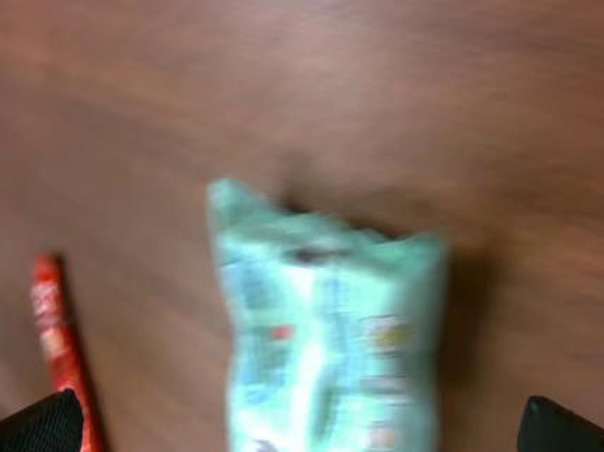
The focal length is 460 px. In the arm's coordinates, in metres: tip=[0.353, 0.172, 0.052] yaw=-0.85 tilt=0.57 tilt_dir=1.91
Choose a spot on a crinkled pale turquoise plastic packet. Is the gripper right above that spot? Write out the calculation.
Crinkled pale turquoise plastic packet: pixel (335, 288)
Going straight down, the gripper lands at: (371, 349)
Error right in the picture ≈ -0.010 m
Error up in the picture ≈ 0.016 m
Picture right, in the arm's axes = (cos(yaw), sin(yaw)) = (cos(-0.85), sin(-0.85)) = (0.660, -0.751)
Picture up, in the arm's axes = (-sin(yaw), cos(yaw)) = (0.751, 0.660)
Move = error right × picture right + error up × picture up = -0.010 × (0.660, -0.751) + 0.016 × (0.751, 0.660) = (0.005, 0.018) m
Target = tip + move = (0.353, 0.172) + (0.005, 0.018) = (0.358, 0.190) m
Distance to move = √(0.005² + 0.018²) = 0.019 m
Lined up (within 0.02 m)? 0.019 < 0.02, so yes
